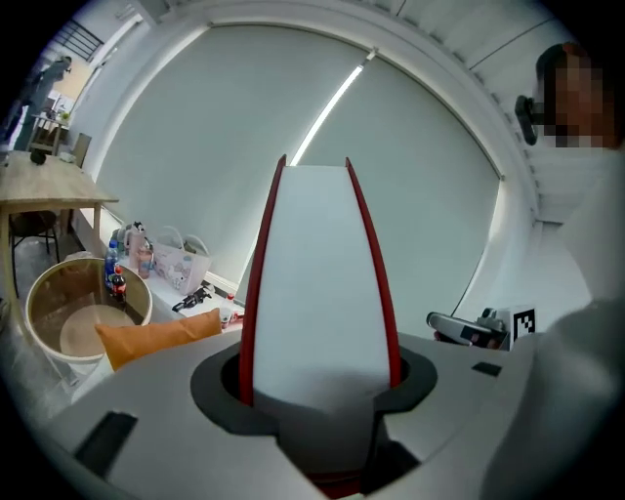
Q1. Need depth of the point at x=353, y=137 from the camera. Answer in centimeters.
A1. 70.6cm

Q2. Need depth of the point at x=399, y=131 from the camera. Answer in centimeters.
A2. 71.0cm

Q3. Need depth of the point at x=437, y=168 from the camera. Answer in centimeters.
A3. 76.3cm

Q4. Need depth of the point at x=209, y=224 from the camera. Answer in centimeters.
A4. 75.9cm

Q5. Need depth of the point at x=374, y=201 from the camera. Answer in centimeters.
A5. 77.4cm

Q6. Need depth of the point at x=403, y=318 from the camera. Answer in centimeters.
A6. 91.2cm

